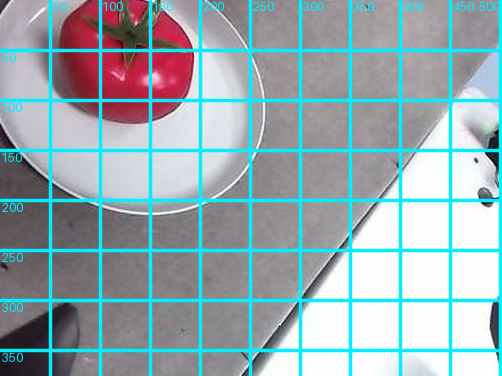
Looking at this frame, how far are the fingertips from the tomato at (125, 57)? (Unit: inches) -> 10.0
